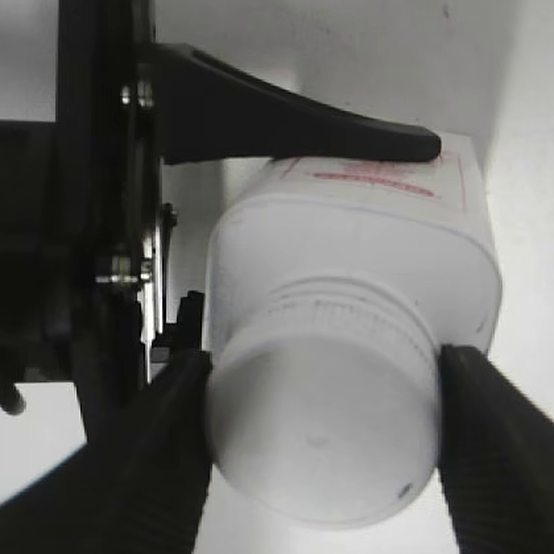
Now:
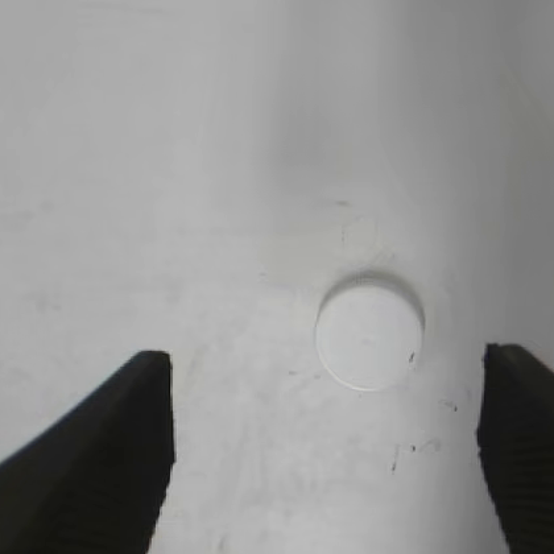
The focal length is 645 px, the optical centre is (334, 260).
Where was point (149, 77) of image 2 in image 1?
out of view
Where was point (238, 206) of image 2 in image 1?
out of view
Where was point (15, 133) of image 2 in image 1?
out of view
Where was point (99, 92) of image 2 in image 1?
out of view
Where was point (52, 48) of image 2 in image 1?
out of view
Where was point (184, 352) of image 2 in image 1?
out of view
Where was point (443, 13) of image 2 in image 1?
out of view
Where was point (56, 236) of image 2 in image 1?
out of view
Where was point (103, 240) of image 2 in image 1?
out of view
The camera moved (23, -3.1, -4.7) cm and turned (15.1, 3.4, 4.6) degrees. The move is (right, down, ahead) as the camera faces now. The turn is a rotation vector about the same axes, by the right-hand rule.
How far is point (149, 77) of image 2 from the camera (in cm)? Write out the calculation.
Match in image 1: out of view, so can't triangulate
Estimated depth: about 21.7 cm
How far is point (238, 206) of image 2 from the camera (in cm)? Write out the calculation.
Match in image 1: out of view, so can't triangulate
Estimated depth: about 22.3 cm
